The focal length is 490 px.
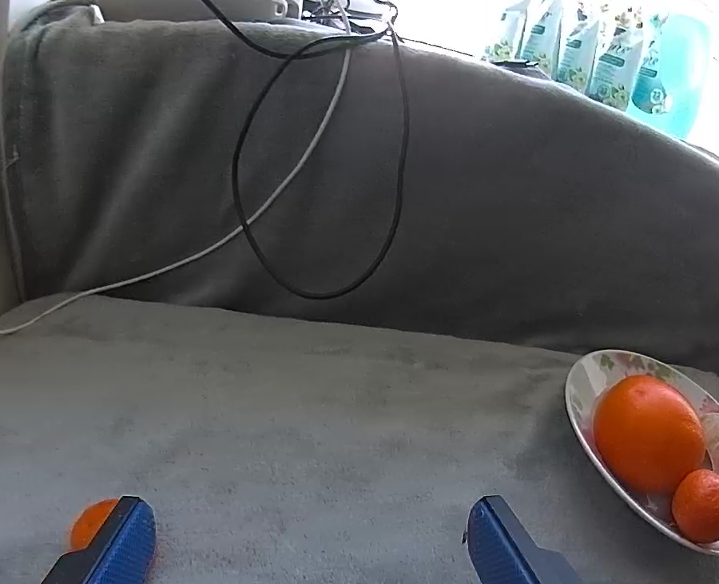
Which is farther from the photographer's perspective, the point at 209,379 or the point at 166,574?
the point at 209,379

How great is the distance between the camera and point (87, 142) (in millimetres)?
273

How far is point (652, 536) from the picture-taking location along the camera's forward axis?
0.743 ft

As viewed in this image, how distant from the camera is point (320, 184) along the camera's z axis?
1.043 feet

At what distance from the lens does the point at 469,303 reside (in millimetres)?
379

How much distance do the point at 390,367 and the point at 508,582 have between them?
0.753 feet

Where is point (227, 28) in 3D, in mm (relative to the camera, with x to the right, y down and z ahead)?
(-75, -164, 261)

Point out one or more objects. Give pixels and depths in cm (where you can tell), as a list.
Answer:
- loose small mandarin (88, 522)
- blanket-covered backrest (482, 200): 33.4 cm

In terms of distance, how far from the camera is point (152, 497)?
19.7cm

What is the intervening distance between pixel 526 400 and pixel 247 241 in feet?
0.718

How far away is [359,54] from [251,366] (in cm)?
20.3

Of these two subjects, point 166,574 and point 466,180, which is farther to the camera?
point 466,180

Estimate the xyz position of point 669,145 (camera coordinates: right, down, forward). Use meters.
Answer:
(0.248, -0.126, 0.326)

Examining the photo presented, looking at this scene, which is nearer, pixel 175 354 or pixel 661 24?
pixel 175 354

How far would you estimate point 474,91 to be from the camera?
296 millimetres

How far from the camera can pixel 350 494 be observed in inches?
8.84

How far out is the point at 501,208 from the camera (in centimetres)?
33.9

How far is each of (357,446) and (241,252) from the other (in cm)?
16.2
